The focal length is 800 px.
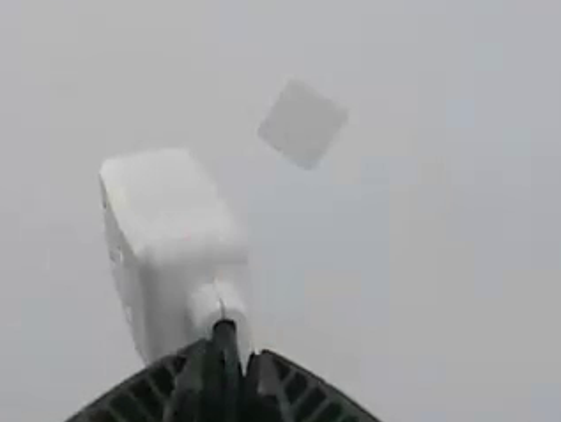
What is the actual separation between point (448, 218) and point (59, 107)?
0.339m

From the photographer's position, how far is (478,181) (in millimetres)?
675

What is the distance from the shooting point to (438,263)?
67.4cm

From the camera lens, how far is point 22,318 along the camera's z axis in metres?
0.667

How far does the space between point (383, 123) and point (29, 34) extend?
30.4 cm

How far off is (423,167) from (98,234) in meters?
0.279

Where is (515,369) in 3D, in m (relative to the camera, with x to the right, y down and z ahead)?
(0.200, 0.135, 0.676)

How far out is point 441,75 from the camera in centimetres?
67.4

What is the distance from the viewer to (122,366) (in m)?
0.669

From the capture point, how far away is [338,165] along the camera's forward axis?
672 millimetres

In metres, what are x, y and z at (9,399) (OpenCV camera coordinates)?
(-0.224, 0.156, 0.667)

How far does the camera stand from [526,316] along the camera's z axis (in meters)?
0.676

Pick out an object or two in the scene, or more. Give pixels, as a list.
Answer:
- white socket (174, 240)

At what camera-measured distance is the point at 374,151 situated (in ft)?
2.208

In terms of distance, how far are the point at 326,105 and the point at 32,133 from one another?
9.66 inches
